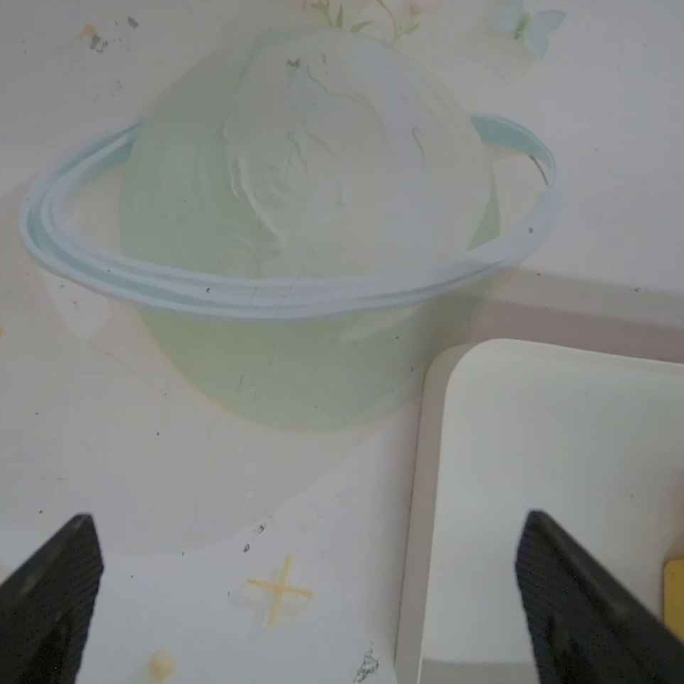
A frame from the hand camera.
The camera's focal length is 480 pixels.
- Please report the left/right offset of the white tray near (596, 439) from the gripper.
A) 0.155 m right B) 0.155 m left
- A
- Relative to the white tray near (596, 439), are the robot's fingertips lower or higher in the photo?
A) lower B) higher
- A
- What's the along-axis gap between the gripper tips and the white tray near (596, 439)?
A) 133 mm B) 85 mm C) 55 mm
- A
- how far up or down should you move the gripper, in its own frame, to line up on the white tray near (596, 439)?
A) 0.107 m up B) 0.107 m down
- B
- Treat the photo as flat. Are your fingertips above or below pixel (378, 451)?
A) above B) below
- B
